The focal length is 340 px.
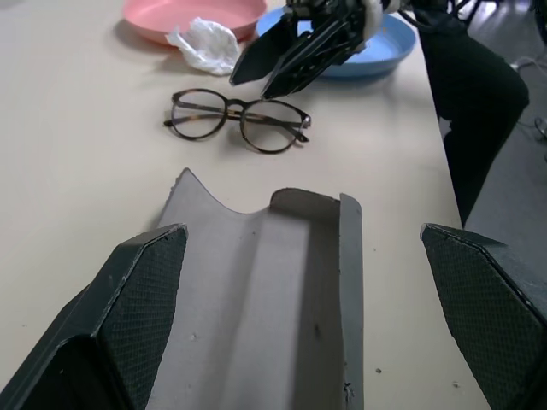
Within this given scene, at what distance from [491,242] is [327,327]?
11.3 cm

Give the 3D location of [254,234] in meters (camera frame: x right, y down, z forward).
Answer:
(-0.012, 0.016, 0.211)

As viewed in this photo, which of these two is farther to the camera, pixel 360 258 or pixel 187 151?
pixel 187 151

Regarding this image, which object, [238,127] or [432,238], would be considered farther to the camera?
[238,127]

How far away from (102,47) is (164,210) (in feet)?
1.02

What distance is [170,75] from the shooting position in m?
0.36

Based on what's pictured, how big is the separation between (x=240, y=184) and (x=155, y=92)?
160 mm

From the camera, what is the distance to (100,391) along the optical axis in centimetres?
5.8

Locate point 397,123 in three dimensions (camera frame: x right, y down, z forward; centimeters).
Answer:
(11.4, -8.0, 31.1)

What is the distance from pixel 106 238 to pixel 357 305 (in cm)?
15.1

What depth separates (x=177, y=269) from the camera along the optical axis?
0.09 m

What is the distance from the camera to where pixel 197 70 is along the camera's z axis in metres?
0.37

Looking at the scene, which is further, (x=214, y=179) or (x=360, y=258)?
(x=214, y=179)

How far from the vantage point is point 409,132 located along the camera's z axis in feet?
0.99

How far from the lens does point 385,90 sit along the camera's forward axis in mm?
354

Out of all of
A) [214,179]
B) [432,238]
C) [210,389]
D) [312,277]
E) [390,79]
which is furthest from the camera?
[390,79]

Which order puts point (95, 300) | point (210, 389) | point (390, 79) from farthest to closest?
point (390, 79) > point (210, 389) > point (95, 300)

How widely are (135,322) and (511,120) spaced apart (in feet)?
3.15

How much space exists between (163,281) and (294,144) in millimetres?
215

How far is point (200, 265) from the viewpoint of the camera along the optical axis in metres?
0.19

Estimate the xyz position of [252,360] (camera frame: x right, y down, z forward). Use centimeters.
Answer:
(-1.0, 7.2, 16.1)

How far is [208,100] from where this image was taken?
32.4 cm

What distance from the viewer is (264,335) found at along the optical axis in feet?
0.55
